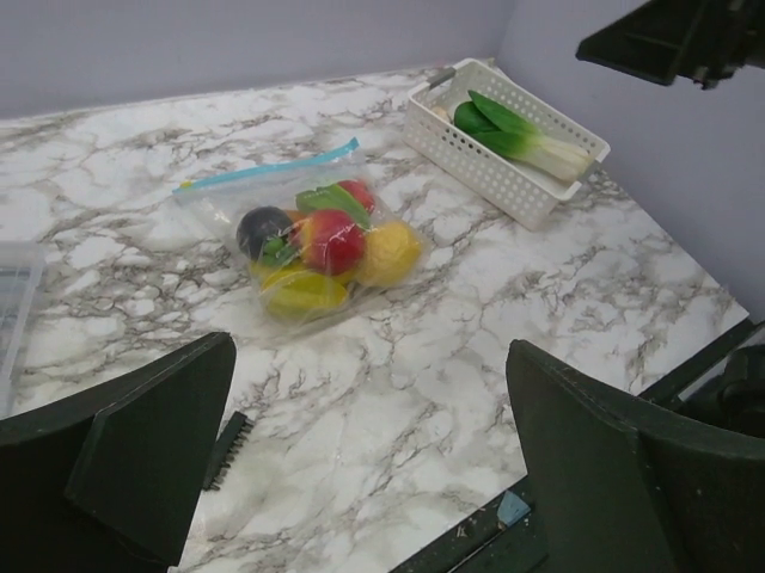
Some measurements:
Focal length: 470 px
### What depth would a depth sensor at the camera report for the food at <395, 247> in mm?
534

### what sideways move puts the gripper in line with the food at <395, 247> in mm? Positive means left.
-17

